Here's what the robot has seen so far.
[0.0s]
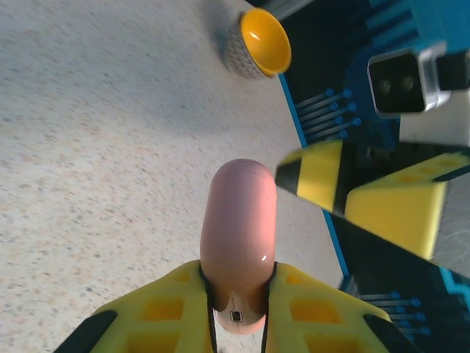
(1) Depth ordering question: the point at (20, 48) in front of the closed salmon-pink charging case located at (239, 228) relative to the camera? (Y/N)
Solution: N
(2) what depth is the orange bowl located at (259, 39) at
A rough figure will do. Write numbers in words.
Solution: twenty inches
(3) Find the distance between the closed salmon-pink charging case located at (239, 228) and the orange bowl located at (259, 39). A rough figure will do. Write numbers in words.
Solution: twenty inches
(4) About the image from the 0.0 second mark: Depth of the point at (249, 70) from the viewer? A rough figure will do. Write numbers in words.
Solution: nineteen inches
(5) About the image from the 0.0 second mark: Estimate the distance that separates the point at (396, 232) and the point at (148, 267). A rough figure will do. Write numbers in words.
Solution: nine inches
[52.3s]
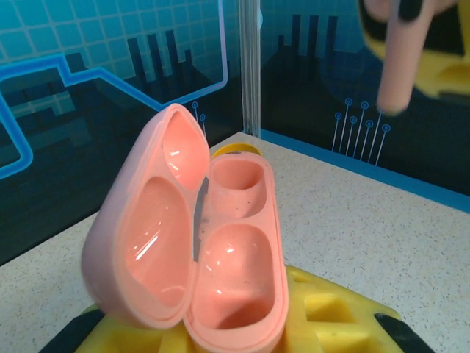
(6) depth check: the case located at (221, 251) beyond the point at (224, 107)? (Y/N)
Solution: N
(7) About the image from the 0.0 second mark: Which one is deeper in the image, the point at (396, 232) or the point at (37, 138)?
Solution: the point at (37, 138)
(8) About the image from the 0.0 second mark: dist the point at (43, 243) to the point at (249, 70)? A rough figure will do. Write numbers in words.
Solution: fifteen inches
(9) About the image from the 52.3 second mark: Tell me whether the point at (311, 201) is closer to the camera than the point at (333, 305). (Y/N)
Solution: N
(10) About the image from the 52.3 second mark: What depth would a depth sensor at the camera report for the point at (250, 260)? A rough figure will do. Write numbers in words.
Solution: three inches
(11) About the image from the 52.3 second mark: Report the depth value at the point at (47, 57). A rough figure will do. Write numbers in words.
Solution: seventeen inches
